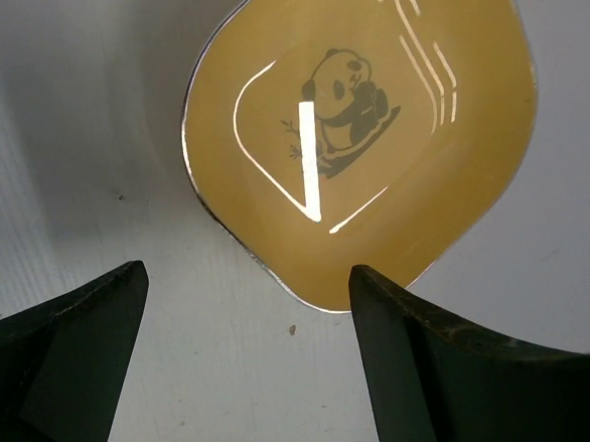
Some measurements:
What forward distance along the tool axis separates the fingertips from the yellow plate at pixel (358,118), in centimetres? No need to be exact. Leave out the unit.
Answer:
7
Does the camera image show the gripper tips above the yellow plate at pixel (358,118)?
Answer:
no
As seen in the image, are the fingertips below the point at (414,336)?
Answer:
no
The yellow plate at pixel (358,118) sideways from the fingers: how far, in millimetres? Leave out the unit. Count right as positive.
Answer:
49
